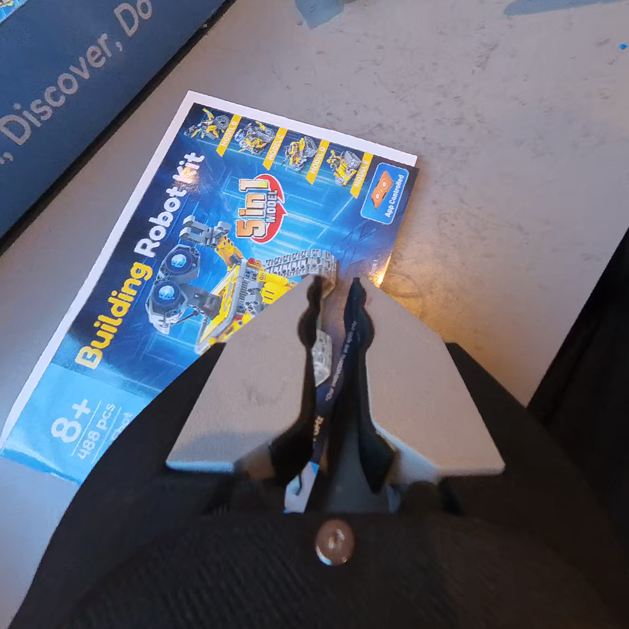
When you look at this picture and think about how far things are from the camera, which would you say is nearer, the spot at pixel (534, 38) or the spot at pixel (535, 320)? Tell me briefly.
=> Looks like the spot at pixel (535, 320).
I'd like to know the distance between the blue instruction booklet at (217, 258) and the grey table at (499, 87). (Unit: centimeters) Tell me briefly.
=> Roughly 17.9 centimeters.
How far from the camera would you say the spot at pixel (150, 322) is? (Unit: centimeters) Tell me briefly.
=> Estimated at 15.9 centimeters.
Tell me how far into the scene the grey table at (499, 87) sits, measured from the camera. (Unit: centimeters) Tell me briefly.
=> Around 17.5 centimeters.
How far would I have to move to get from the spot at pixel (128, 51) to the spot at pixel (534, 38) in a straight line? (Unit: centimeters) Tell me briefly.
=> Roughly 21.9 centimeters in a straight line.
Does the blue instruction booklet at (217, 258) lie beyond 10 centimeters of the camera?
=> yes
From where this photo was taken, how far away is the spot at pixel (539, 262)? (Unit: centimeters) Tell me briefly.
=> Maybe 15.3 centimeters.
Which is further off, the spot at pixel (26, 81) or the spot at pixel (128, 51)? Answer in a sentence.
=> The spot at pixel (128, 51), it's more distant.
